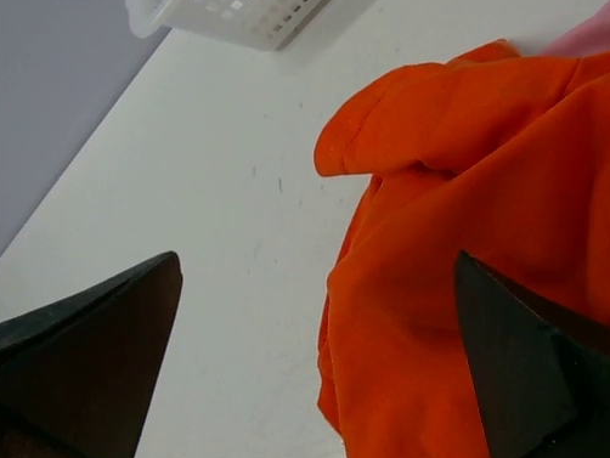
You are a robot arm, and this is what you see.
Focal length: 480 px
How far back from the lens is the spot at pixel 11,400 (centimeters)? Around 7.7 centimeters
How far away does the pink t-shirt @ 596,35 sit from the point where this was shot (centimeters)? Around 18.7 centimeters
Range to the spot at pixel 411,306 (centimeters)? Around 17.6 centimeters
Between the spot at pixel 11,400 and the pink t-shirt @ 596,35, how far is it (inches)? Around 8.9 inches
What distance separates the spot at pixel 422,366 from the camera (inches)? Around 7.0 inches
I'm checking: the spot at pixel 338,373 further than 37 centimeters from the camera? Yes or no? No
